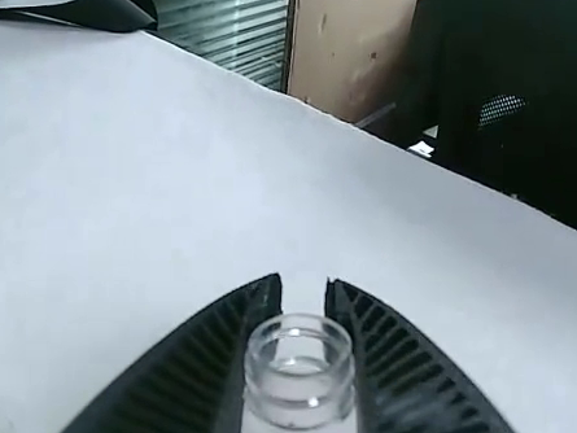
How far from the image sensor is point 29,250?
287 mm

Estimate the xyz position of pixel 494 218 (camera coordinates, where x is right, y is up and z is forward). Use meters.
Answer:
(0.130, -0.001, 0.360)

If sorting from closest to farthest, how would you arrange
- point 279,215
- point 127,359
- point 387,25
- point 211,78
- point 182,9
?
1. point 127,359
2. point 279,215
3. point 211,78
4. point 182,9
5. point 387,25

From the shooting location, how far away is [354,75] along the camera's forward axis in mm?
1503

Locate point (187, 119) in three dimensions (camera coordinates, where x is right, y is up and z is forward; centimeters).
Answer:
(-7.0, 6.7, 41.2)

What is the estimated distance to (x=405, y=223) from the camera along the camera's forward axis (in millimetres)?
347

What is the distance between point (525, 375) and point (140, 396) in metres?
0.219

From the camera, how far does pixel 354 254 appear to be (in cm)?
31.7

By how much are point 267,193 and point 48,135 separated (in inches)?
5.45

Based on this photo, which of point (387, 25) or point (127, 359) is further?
point (387, 25)

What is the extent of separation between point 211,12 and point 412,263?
0.898 m

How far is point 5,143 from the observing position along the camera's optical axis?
1.164ft

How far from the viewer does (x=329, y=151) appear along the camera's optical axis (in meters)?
0.404

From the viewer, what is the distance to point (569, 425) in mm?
244

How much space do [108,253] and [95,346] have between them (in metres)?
0.058

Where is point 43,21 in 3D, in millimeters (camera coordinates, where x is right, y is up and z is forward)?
(-203, 163, 504)

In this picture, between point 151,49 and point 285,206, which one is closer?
point 285,206

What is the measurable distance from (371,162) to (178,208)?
14.0cm

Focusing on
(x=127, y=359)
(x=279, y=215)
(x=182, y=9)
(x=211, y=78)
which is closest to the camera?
(x=127, y=359)

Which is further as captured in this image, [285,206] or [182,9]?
[182,9]

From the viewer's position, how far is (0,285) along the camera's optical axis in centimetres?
26.8

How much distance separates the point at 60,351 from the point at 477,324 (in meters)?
0.191

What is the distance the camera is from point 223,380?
4.00 inches
